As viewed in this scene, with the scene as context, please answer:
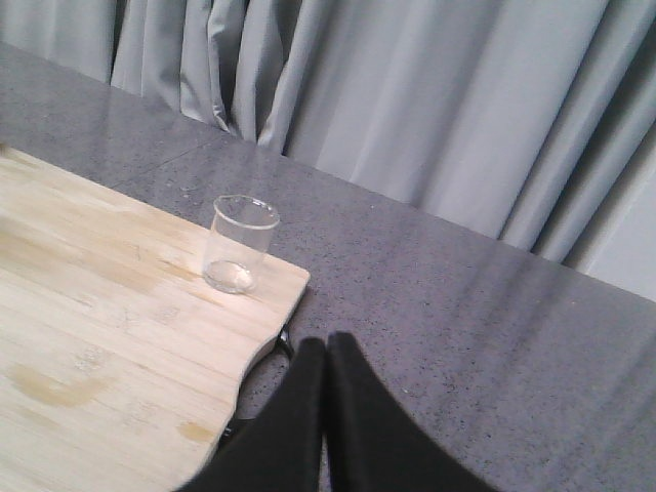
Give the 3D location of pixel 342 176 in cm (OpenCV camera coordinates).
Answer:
(1.7, -8.9, 76.6)

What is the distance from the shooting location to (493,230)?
73.2cm

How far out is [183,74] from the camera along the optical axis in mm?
752

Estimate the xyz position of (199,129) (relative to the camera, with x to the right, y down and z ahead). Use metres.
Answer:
(-0.192, -0.153, 0.732)

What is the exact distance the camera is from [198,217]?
50.3cm

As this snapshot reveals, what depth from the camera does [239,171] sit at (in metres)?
0.643

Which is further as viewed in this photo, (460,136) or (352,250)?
(460,136)

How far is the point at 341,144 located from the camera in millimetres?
757

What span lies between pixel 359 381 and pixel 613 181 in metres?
0.713

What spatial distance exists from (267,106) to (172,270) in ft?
1.398

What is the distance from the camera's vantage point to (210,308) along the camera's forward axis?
35.3cm

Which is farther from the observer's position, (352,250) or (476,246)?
(476,246)

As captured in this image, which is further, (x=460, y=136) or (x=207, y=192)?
(x=460, y=136)

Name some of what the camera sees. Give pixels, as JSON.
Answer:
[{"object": "beaker", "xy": [243, 246]}]

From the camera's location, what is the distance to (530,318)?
0.548 m

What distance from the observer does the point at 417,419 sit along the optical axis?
0.351 meters

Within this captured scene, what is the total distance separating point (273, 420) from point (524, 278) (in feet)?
2.027

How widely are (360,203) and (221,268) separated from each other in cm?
34.3
